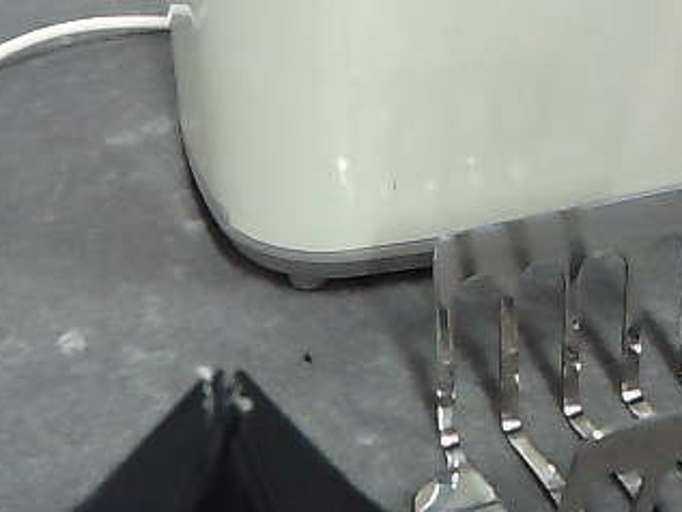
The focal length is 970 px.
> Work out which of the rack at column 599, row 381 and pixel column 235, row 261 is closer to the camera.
the rack at column 599, row 381
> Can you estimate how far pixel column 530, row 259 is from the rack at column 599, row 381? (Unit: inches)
~2.3 inches
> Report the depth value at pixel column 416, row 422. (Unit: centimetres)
About 29.1 centimetres from the camera.
